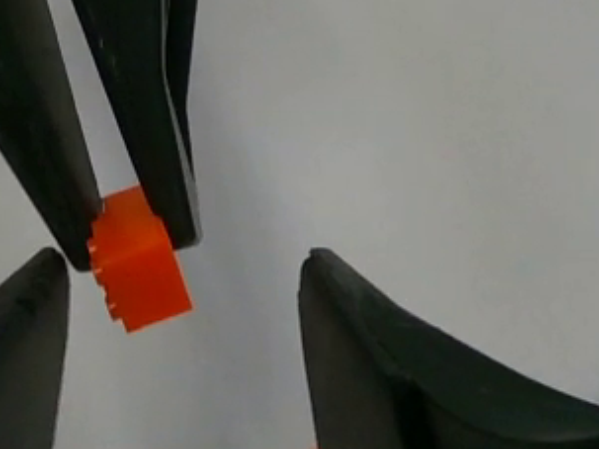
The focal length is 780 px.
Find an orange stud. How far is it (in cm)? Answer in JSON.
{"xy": [133, 256], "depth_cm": 13.6}
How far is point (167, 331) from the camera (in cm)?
41.9
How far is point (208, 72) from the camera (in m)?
0.49
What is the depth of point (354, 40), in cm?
46.7
